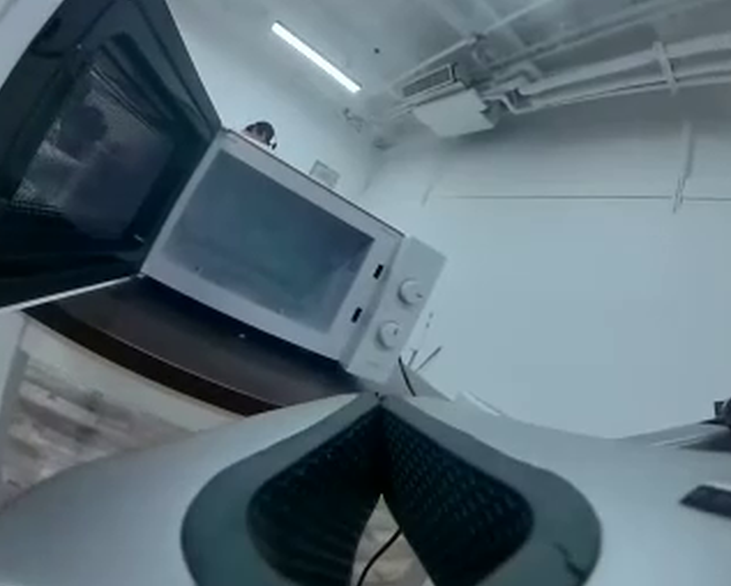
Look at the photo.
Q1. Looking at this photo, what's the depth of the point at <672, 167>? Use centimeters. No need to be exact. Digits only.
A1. 167

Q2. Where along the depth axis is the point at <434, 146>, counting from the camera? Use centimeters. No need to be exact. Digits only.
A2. 409

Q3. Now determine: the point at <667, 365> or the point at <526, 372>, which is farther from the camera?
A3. point at <526, 372>

